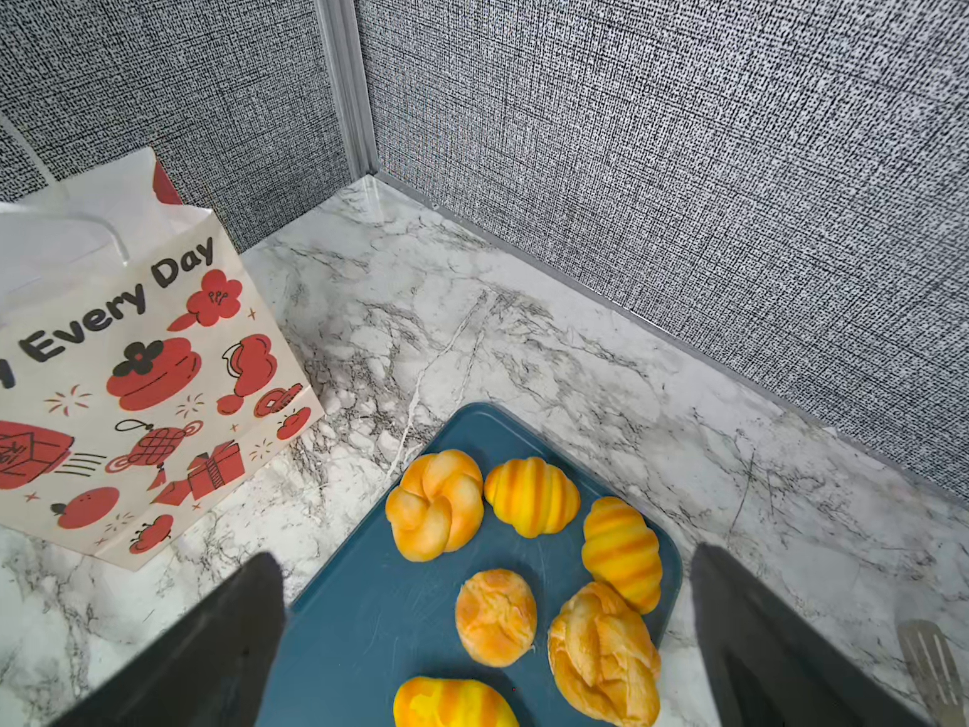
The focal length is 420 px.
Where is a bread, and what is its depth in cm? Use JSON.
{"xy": [604, 657], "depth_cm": 32.8}
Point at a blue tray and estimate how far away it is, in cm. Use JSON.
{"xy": [370, 634], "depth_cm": 36.3}
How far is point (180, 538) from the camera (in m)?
0.406
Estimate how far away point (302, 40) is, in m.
0.631
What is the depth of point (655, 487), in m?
0.455
